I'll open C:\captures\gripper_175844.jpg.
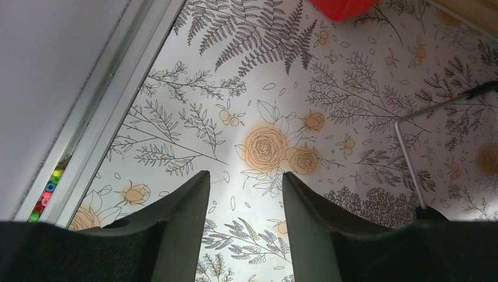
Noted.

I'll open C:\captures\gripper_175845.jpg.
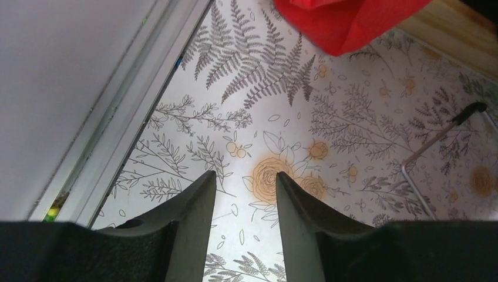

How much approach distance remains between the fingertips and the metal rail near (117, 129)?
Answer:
approximately 5.4 centimeters
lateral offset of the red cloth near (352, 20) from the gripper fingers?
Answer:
right: 8.7 centimeters
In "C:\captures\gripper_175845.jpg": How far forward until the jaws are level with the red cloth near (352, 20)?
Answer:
approximately 12.9 centimeters
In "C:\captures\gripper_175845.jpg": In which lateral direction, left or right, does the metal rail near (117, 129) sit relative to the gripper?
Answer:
left
